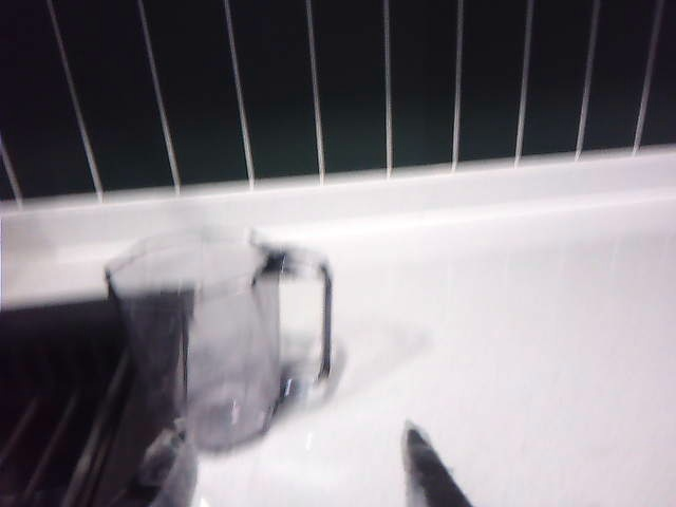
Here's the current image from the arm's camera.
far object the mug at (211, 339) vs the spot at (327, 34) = the spot at (327, 34)
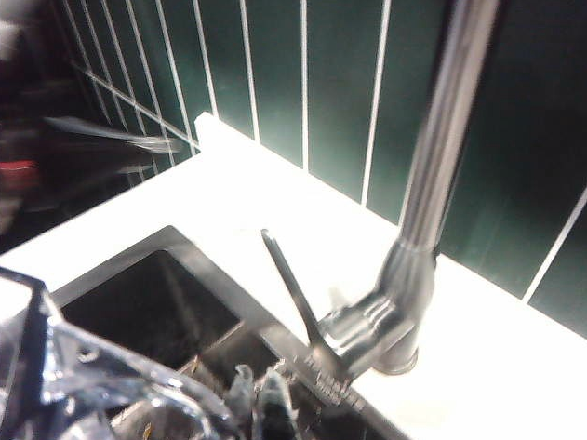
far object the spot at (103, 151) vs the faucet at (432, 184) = the spot at (103, 151)
